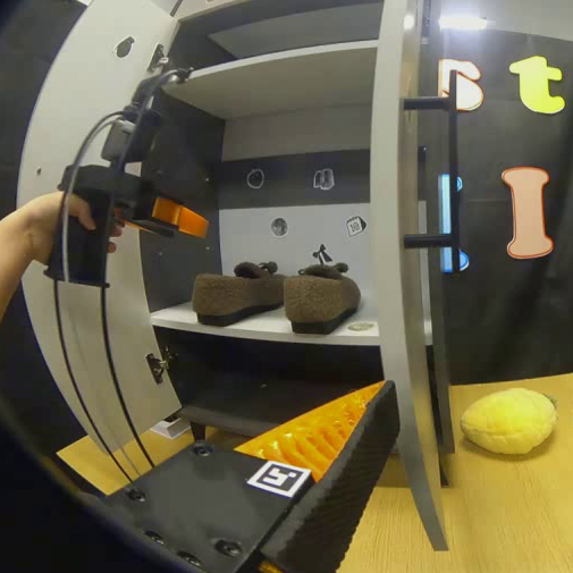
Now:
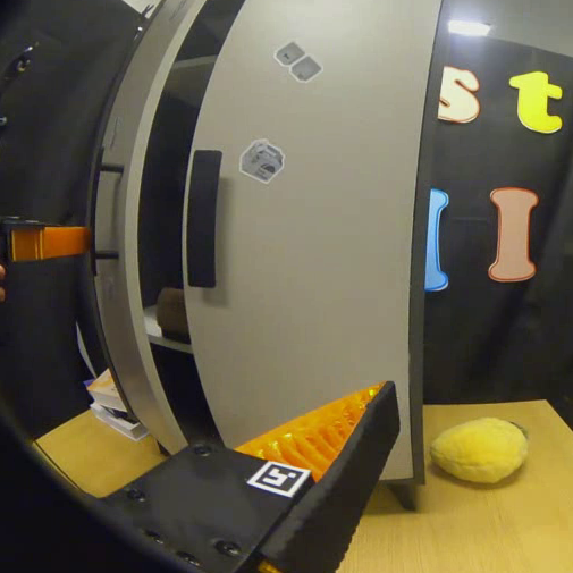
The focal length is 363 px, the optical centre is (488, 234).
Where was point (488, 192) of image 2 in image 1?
[500, 173]
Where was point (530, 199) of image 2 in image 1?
[541, 177]
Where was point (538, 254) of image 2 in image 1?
[554, 230]
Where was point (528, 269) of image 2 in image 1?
[545, 245]
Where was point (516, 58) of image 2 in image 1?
[514, 46]
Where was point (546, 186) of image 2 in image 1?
[555, 164]
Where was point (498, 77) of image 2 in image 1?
[498, 65]
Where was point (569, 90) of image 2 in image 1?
[567, 71]
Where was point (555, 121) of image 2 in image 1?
[558, 102]
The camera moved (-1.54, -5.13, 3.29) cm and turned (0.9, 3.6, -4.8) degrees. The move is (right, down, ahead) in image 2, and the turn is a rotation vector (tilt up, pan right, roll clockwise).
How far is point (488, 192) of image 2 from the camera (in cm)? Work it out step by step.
In image 1: (500, 173)
Lens distortion: too large to triangulate
Depth ≈ 103.1 cm
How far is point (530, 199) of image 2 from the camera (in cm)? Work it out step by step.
In image 1: (541, 177)
Lens distortion: too large to triangulate
Depth ≈ 107.7 cm
